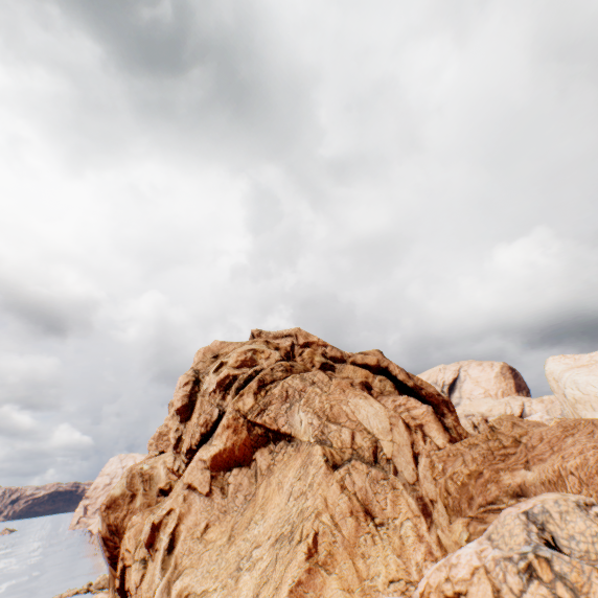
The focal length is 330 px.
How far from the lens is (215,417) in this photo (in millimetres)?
26836

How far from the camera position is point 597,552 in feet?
48.7

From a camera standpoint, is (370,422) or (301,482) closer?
(301,482)

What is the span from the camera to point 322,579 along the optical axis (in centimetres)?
1785

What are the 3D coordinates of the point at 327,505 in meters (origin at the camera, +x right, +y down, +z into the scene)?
(1.66, 12.54, 20.60)

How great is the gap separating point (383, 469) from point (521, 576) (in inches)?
399

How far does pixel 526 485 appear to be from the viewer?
1984cm

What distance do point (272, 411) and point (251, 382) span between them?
322cm

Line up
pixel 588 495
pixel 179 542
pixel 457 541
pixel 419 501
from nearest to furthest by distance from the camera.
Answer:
pixel 588 495 → pixel 457 541 → pixel 179 542 → pixel 419 501

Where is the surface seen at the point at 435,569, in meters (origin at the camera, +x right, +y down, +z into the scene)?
(6.19, 12.49, 16.01)

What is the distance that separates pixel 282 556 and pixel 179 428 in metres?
14.0

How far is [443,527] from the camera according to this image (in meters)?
21.0

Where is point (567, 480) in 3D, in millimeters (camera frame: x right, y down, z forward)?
(14045, 9665, 18522)

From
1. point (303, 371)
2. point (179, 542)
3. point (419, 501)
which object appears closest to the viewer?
point (179, 542)

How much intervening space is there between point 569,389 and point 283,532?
27317mm

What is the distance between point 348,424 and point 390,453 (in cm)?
351

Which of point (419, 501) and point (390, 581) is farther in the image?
point (419, 501)

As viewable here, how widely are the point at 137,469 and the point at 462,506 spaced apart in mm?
31795

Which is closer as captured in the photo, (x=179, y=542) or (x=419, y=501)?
(x=179, y=542)

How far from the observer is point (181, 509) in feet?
73.7

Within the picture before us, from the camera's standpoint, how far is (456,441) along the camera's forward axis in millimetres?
30570

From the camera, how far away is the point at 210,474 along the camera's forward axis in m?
24.1

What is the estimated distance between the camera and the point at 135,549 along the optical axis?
24.3 m
